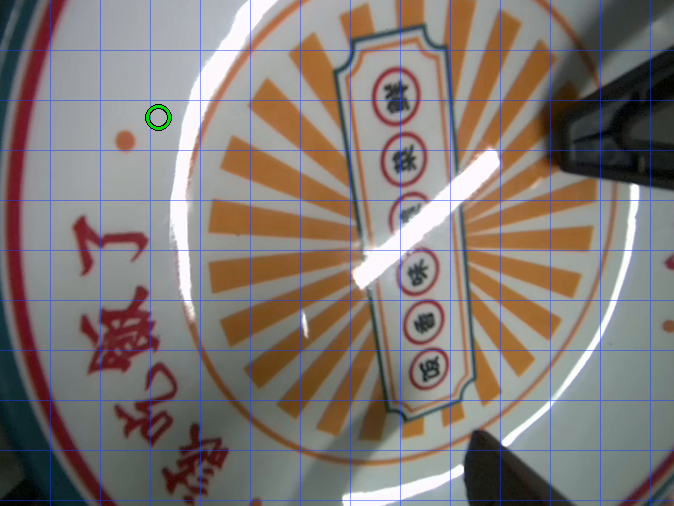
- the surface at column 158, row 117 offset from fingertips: Left by 2.5 cm / up by 7.1 cm / forward by 2.0 cm.
